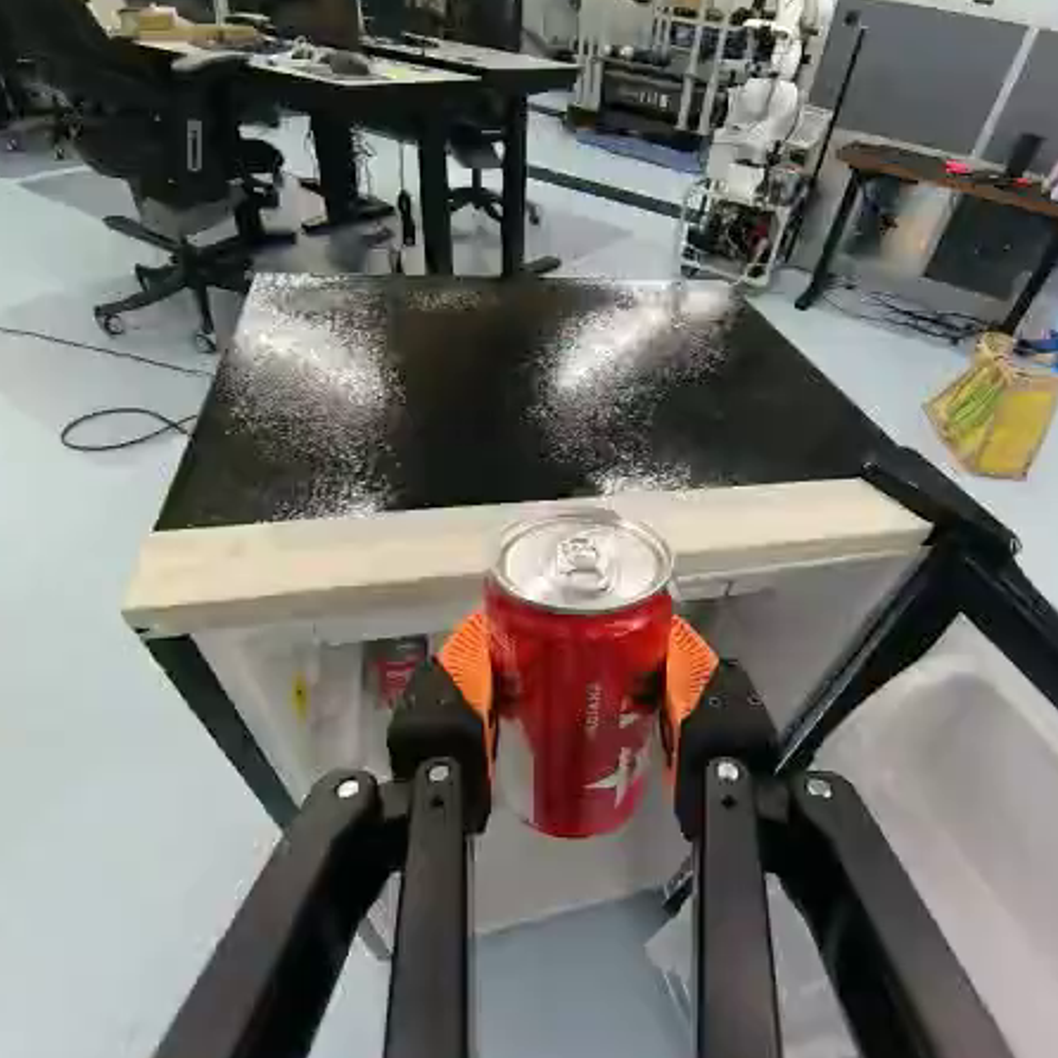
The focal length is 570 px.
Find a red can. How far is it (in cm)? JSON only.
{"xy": [575, 591], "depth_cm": 16.4}
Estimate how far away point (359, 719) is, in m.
0.565
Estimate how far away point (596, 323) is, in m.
0.499
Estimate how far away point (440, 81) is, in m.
1.456
